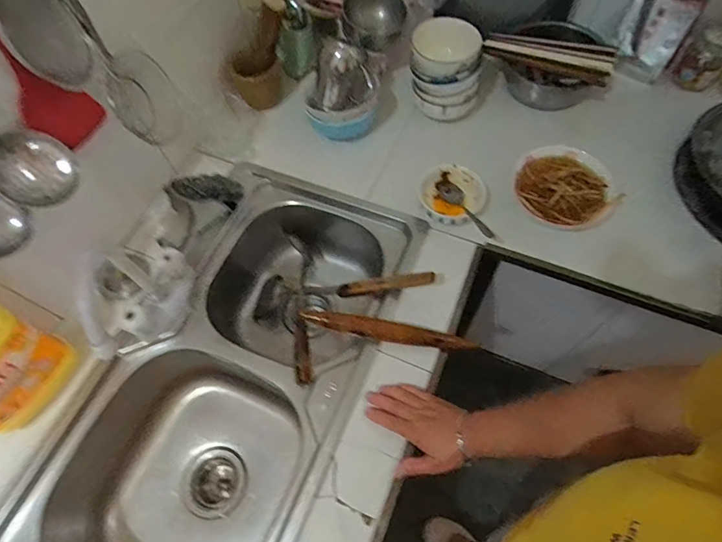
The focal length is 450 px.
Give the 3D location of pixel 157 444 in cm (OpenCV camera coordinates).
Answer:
(-35.9, 30.7, 78.6)

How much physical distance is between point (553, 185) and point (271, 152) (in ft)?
1.801

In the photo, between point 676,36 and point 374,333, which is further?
point 676,36

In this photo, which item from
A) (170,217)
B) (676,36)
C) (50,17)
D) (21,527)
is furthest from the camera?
(676,36)

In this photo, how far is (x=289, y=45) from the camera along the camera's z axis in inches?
35.30

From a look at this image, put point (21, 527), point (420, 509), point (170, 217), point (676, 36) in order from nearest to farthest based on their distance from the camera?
point (21, 527), point (170, 217), point (676, 36), point (420, 509)

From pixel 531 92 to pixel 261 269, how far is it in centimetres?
64.5

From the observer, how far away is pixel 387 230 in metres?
0.790

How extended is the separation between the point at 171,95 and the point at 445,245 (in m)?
0.527

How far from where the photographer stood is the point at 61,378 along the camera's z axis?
0.655 metres

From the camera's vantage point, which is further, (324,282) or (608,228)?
(324,282)

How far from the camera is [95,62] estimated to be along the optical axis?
0.596 m

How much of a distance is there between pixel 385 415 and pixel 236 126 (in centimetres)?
58.1

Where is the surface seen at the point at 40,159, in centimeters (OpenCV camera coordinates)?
(-40.3, -14.0, 56.0)

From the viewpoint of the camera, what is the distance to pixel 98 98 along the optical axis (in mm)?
628

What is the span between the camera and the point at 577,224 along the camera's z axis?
2.390ft

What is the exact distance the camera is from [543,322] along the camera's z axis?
1.009 m

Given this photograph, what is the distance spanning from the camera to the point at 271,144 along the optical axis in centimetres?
91.3

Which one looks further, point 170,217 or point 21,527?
point 170,217

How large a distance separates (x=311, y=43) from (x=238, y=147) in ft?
0.857

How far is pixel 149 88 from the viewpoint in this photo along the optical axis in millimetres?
714

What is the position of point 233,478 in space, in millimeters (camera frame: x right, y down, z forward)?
(-233, 379, 814)

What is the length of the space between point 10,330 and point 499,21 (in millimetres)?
1091
